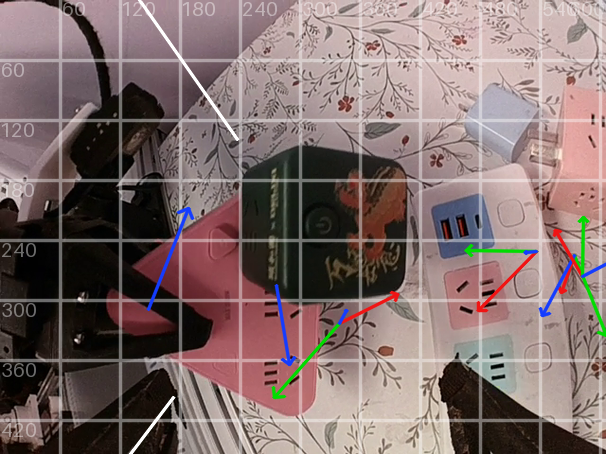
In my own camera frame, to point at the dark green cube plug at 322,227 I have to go up.
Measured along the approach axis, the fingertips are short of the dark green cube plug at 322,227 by four centimetres.
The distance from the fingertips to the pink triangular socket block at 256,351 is eight centimetres.
